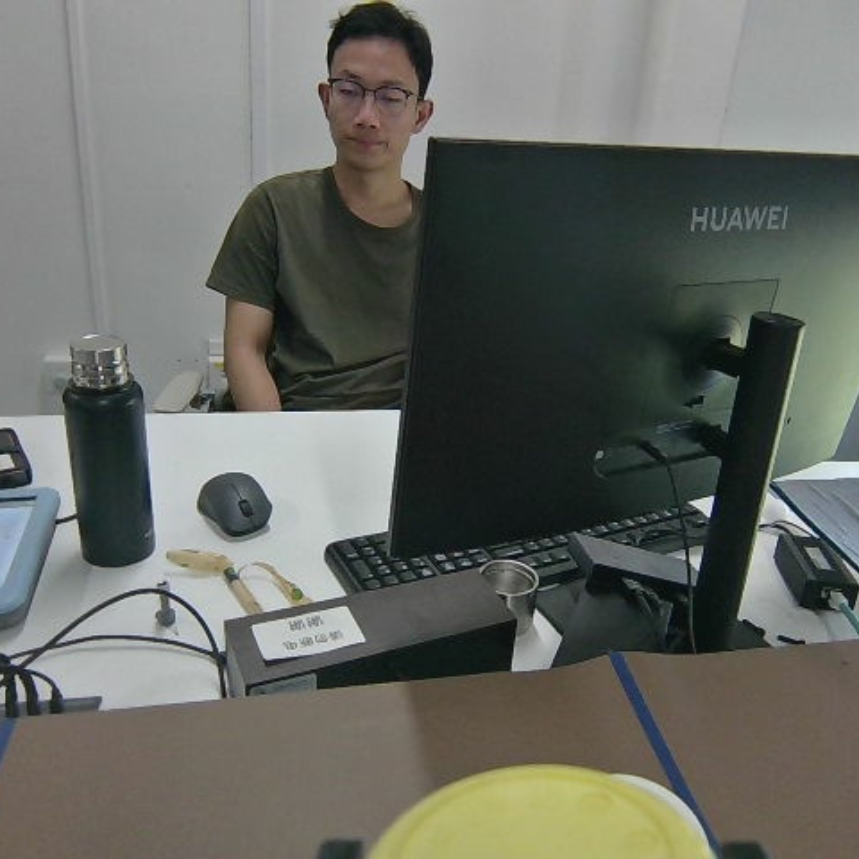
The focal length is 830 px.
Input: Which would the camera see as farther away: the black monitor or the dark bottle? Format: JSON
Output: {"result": "dark bottle"}
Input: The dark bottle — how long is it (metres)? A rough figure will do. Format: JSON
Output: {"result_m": 0.23}
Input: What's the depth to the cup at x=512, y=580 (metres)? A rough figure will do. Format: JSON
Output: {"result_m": 0.79}
